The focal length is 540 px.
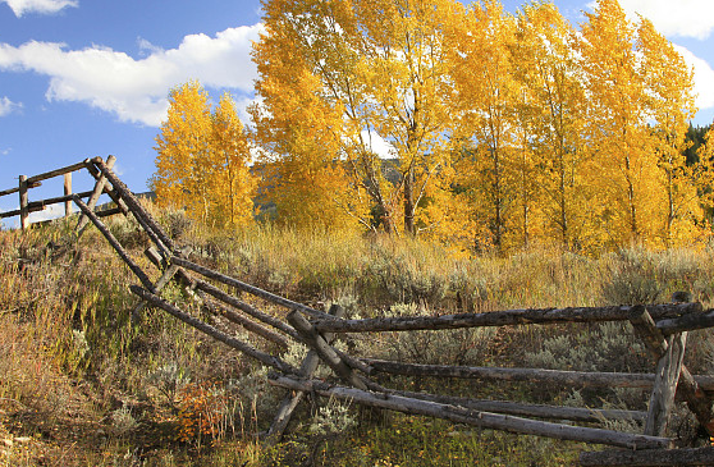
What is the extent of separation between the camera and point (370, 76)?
14006mm

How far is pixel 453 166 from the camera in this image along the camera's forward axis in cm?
1676

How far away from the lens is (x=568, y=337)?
20.8ft

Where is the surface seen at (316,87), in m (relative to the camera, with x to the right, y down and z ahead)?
(-1.09, -4.03, 14.86)

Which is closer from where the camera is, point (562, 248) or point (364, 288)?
point (364, 288)

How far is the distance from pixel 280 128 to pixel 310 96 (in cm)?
215

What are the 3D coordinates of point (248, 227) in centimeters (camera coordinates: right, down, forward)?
(-245, -16, 1257)

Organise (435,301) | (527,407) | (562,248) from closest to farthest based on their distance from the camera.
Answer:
(527,407)
(435,301)
(562,248)

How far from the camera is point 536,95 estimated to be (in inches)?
619

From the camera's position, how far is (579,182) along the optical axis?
16186 millimetres

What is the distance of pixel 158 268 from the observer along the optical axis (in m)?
8.58

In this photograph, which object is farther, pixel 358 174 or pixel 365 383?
pixel 358 174

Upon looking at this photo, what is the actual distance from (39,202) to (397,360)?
785cm

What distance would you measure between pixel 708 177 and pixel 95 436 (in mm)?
15582

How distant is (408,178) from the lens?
15.4 meters

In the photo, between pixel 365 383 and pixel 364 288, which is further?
pixel 364 288

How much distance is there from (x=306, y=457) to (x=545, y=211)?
14469mm

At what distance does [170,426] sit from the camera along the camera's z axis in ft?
19.4

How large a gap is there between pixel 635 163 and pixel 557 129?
252 centimetres

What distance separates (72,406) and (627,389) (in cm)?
597

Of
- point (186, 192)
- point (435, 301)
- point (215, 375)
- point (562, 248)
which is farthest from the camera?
point (186, 192)

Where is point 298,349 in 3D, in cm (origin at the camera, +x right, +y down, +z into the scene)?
(-66, 134, 631)

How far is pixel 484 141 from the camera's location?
15.9 meters
